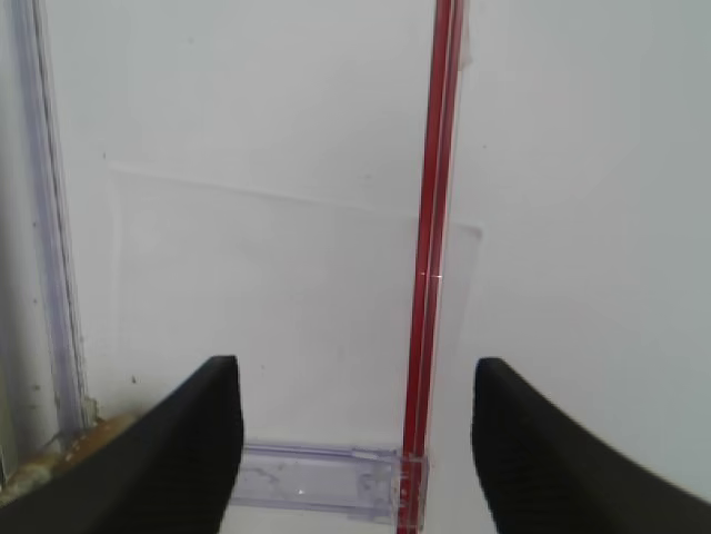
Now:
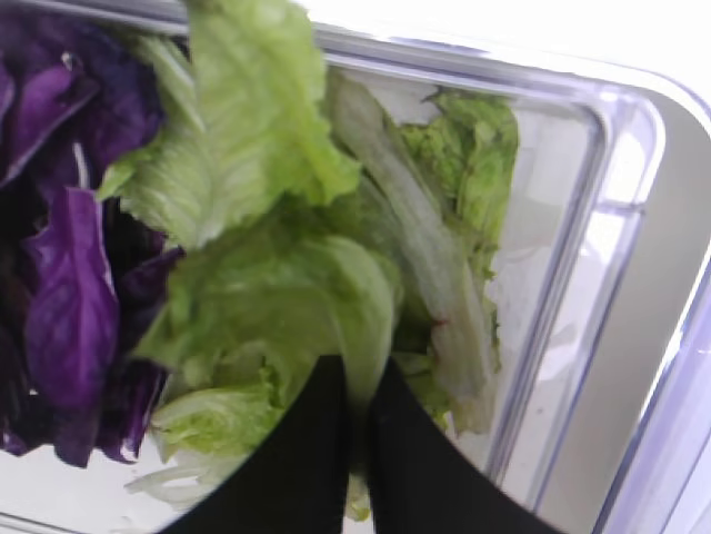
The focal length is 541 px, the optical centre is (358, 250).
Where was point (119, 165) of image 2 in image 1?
out of view
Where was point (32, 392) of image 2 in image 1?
out of view
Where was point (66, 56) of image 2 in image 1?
out of view
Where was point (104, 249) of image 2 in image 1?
out of view
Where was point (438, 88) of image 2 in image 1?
out of view
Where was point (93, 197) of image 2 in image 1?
out of view
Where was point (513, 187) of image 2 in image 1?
out of view
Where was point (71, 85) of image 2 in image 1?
out of view
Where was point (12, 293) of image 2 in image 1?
out of view
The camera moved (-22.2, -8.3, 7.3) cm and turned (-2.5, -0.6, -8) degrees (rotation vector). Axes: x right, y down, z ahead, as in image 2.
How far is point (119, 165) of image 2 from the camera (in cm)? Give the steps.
Same point in image 1: out of view, so can't triangulate
Estimated depth ~ 12.9 cm
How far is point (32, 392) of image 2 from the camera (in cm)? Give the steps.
Same point in image 1: out of view, so can't triangulate
Estimated depth ~ 14.9 cm
